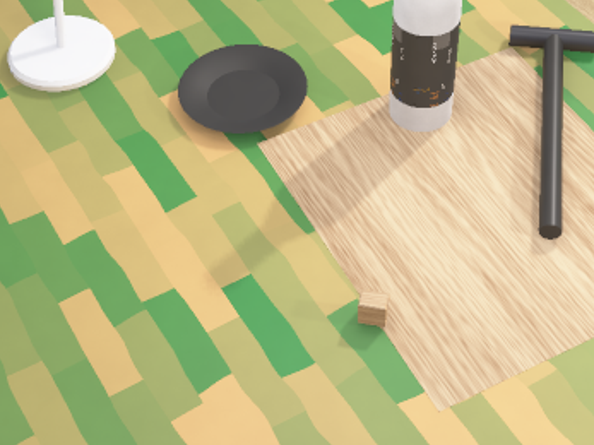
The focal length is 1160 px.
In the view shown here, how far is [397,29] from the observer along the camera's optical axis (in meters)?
1.281

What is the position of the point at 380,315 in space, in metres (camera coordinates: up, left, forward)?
(-0.095, -0.086, 1.183)

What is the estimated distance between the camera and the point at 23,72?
1440mm

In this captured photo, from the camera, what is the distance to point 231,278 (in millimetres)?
1246

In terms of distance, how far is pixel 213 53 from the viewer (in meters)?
1.456

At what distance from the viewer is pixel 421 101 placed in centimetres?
133.9

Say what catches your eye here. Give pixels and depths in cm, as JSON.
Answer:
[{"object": "hammer", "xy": [552, 112], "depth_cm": 135.7}, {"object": "block", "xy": [374, 308], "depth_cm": 117.7}, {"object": "plate", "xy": [242, 88], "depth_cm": 143.1}]

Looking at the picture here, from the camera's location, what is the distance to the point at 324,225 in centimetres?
128.9

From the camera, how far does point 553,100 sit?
137.0 centimetres

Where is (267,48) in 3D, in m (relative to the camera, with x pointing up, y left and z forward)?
(0.220, 0.037, 1.459)

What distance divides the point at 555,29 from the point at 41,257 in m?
0.691

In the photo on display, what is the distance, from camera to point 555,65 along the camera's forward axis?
1409 mm
